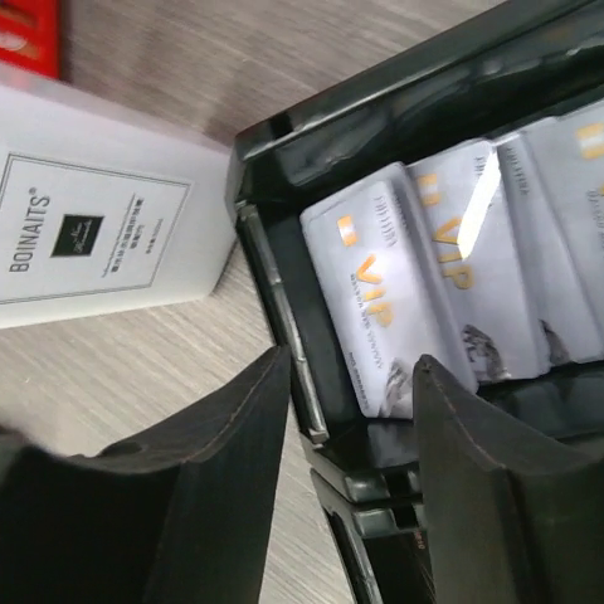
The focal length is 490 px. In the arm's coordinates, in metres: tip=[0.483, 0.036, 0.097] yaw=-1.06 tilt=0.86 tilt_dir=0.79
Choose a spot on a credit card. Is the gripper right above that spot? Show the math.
Credit card: pixel (385, 298)
Where the gripper would land: (386, 341)
Error right in the picture: about -0.001 m
Error up in the picture: about 0.017 m
Picture right, in the arm's axes = (cos(yaw), sin(yaw)) = (cos(-1.06), sin(-1.06)) = (0.489, -0.872)
Picture up, in the arm's axes = (-sin(yaw), cos(yaw)) = (0.872, 0.489)
Move = error right * picture right + error up * picture up = -0.001 * (0.489, -0.872) + 0.017 * (0.872, 0.489) = (0.014, 0.009) m
Target = tip + move = (0.483, 0.036) + (0.014, 0.009) = (0.497, 0.045) m
Length of the move = sqrt(0.014^2 + 0.009^2) = 0.017 m
Lined up (within 0.02 m)? 0.017 < 0.02, so yes
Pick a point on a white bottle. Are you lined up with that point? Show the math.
White bottle: pixel (92, 210)
Where the gripper would land: (386, 341)
Error right in the picture: about -0.081 m
Error up in the picture: about 0.045 m
Picture right, in the arm's axes = (cos(yaw), sin(yaw)) = (cos(-1.06), sin(-1.06)) = (0.489, -0.872)
Picture up, in the arm's axes = (-sin(yaw), cos(yaw)) = (0.872, 0.489)
Move = error right * picture right + error up * picture up = -0.081 * (0.489, -0.872) + 0.045 * (0.872, 0.489) = (0.000, 0.093) m
Target = tip + move = (0.483, 0.036) + (0.000, 0.093) = (0.483, 0.129) m
Length of the move = sqrt(0.000^2 + 0.093^2) = 0.093 m
Lined up (within 0.02 m)? 0.093 >= 0.02, so no
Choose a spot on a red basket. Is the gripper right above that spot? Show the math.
Red basket: pixel (16, 32)
Where the gripper would land: (386, 341)
Error right in the picture: about -0.194 m
Error up in the picture: about 0.145 m
Picture right, in the arm's axes = (cos(yaw), sin(yaw)) = (cos(-1.06), sin(-1.06)) = (0.489, -0.872)
Picture up, in the arm's axes = (-sin(yaw), cos(yaw)) = (0.872, 0.489)
Move = error right * picture right + error up * picture up = -0.194 * (0.489, -0.872) + 0.145 * (0.872, 0.489) = (0.032, 0.240) m
Target = tip + move = (0.483, 0.036) + (0.032, 0.240) = (0.515, 0.276) m
Length of the move = sqrt(0.032^2 + 0.240^2) = 0.242 m
Lined up (within 0.02 m)? 0.242 >= 0.02, so no
